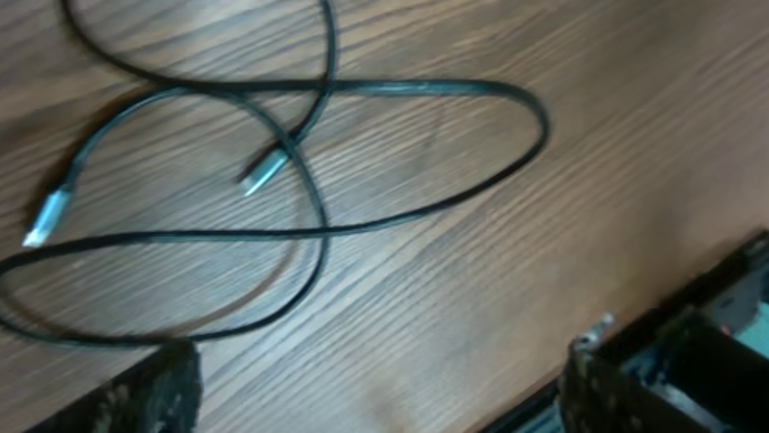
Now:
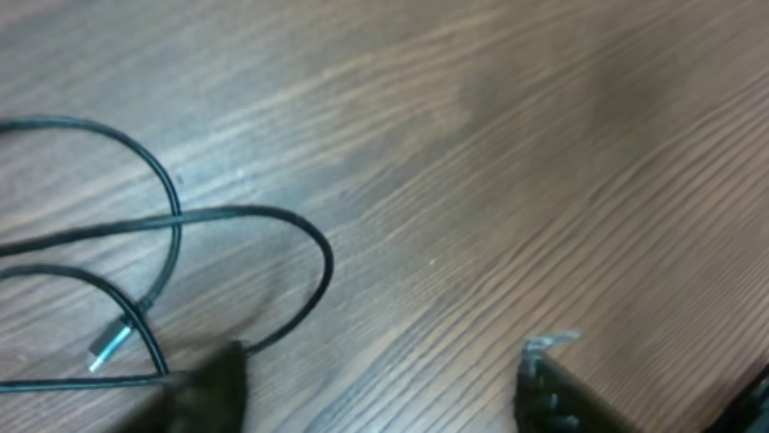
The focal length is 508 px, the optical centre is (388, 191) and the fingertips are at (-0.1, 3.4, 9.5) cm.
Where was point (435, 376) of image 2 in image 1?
[526, 219]
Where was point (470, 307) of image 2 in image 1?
[570, 163]
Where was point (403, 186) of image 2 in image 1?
[549, 35]
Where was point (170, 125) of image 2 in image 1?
out of view
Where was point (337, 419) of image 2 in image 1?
[443, 248]
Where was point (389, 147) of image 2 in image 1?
out of view
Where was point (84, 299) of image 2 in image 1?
[240, 124]
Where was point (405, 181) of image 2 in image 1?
[551, 31]
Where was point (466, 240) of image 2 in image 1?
[586, 100]
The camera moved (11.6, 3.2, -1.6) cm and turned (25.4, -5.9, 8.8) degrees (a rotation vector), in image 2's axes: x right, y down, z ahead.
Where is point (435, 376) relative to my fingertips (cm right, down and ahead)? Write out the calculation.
Same point in image 1: (526, 219)
Lens distortion: small
With the camera's turn undone = (526, 219) rotated by (-25.4, 5.9, -8.8) degrees = (629, 441)
Disparity in x = 629 - 435 = 194 px
Pixels from centre = 629 - 388 = 241 px
Depth = (focal length * move right - pixels from centre * move ahead) / disparity = (508 * 11.6 - 241 * (-1.6)) / 194 = (5892.8 - (-385.6)) / 194 = 6278.4 / 194 = 32.4 cm
Right of the camera = (x - centre x) * depth / focal length = (435 - 388) * 32.4 / 508 = 3.0 cm
Down from the camera = (y - centre y) * depth / focal length = (376 - 191) * 32.4 / 508 = 11.8 cm
From the fingertips = (right, down, depth) - fingertips = (3.0, 11.8, 32.4) - (-0.1, 3.4, 9.5) = (3.1, 8.4, 22.9) cm
Between the fingers? no
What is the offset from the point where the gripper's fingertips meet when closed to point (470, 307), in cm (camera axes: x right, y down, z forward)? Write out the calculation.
Same point in image 1: (570, 163)
Lens distortion: small
With the camera's turn undone = (570, 163) rotated by (-25.4, 5.9, -8.8) degrees = (658, 365)
Disparity in x = 658 - 470 = 188 px
Pixels from centre = 658 - 388 = 270 px
Depth = (focal length * move right - pixels from centre * move ahead) / disparity = (508 * 11.6 - 270 * (-1.6)) / 188 = (5892.8 - (-432)) / 188 = 6324.8 / 188 = 33.6 cm
Right of the camera = (x - centre x) * depth / focal length = (470 - 388) * 33.6 / 508 = 5.4 cm
Down from the camera = (y - centre y) * depth / focal length = (307 - 191) * 33.6 / 508 = 7.7 cm
From the fingertips = (right, down, depth) - fingertips = (5.4, 7.7, 33.6) - (-0.1, 3.4, 9.5) = (5.5, 4.3, 24.1) cm
Between the fingers? no
